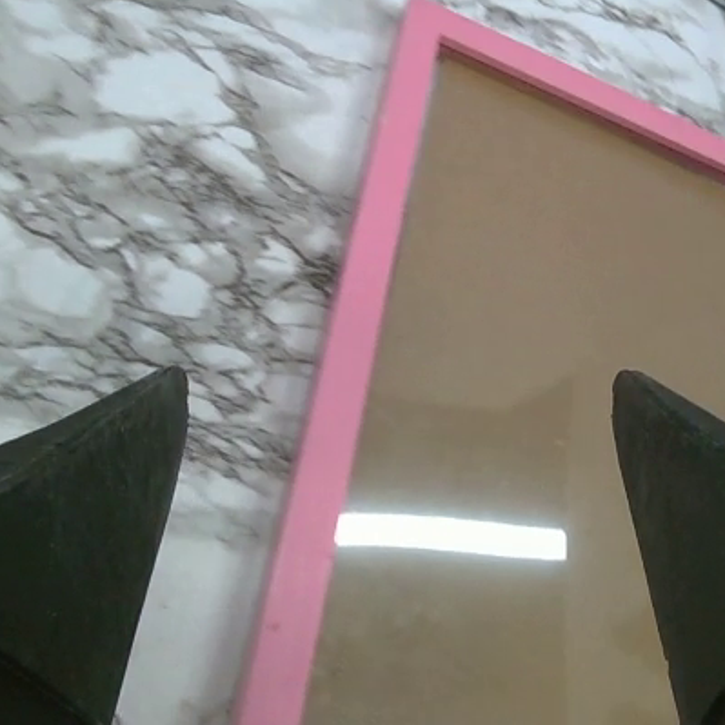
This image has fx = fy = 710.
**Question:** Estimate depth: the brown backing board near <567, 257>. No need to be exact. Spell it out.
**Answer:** Three hundred eighty-one millimetres

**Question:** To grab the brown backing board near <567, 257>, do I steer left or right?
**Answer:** Right

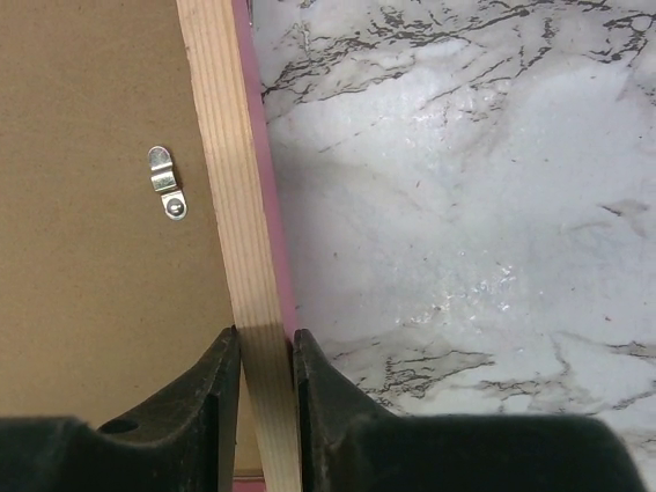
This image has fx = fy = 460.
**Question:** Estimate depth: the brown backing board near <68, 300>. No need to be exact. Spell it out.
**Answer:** One hundred seventy-two millimetres

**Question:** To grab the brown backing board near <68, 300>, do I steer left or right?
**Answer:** Left

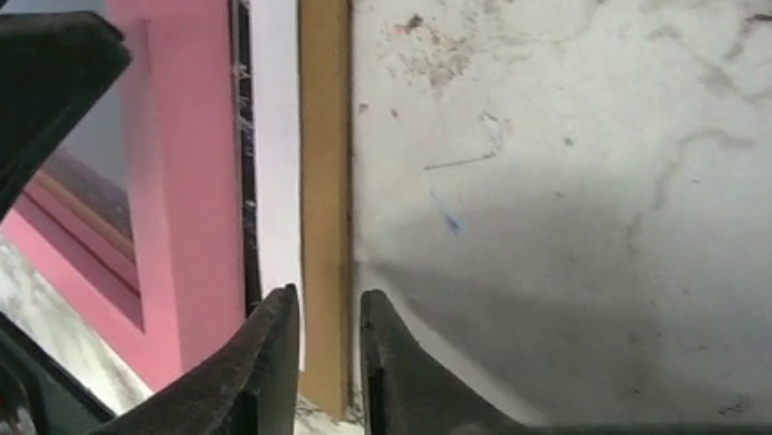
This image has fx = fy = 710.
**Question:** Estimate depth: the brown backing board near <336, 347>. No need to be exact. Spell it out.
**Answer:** One hundred seventy-four millimetres

